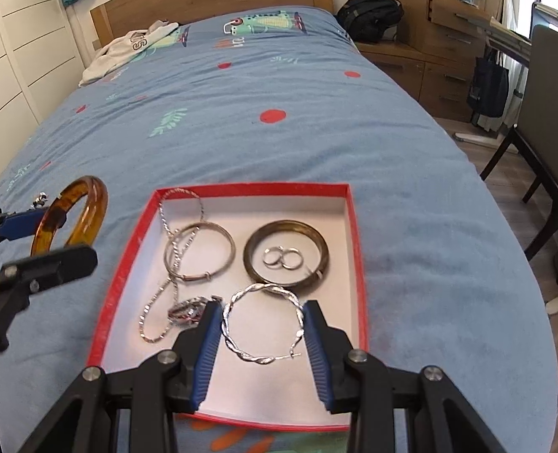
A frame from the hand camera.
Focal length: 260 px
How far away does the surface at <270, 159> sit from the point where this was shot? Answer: 32.3 cm
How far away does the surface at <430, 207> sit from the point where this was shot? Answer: 25.6 cm
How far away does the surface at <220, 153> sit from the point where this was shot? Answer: 34.7 cm
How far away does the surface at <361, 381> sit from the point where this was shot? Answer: 6.6 cm
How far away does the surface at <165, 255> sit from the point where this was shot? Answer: 24.5 cm
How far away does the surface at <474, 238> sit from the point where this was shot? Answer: 23.0 cm
